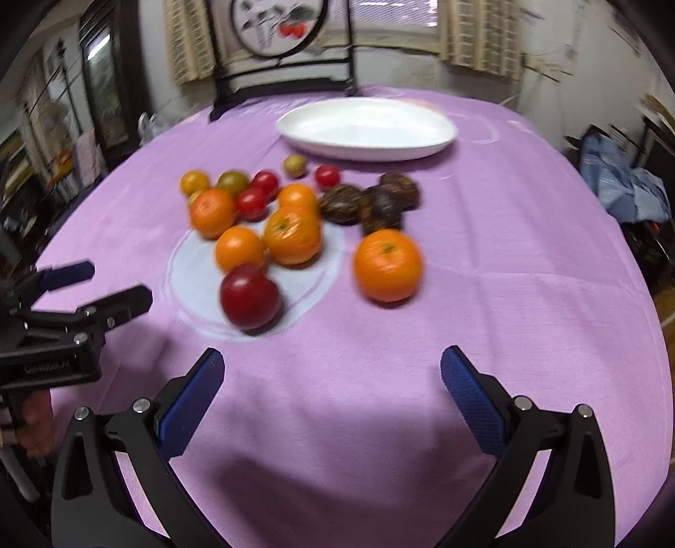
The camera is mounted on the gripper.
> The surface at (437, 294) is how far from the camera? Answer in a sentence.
The estimated depth of the surface at (437, 294) from the camera is 0.164 m.
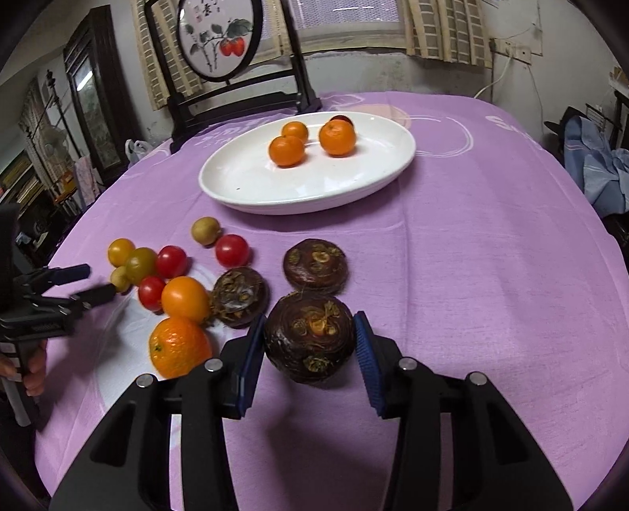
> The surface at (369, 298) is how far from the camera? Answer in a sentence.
The estimated depth of the surface at (369, 298) from the camera is 0.151 m.
